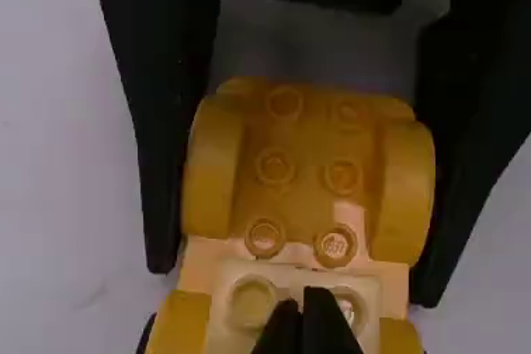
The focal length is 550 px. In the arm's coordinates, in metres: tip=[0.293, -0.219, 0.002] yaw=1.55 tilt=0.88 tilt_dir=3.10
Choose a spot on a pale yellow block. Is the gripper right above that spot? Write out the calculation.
Pale yellow block: pixel (253, 304)
Going straight down, the gripper lands at: (301, 338)
Gap right in the image ≈ -0.009 m
Gap up in the image ≈ 0.005 m
Image right, in the arm's axes = (cos(yaw), sin(yaw)) = (cos(1.55), sin(1.55)) = (0.021, 1.000)
Image up, in the arm's axes = (-sin(yaw), cos(yaw)) = (-1.000, 0.021)
Move = gap right · image right + gap up · image up = -0.009 · (0.021, 1.000) + 0.005 · (-1.000, 0.021) = (-0.005, -0.009) m
Target = tip + move = (0.293, -0.219) + (-0.005, -0.009) = (0.288, -0.228) m
Distance to move = √((-0.005)² + (-0.009)²) = 0.010 m
Lined up (within 0.02 m)? 0.010 < 0.02, so yes
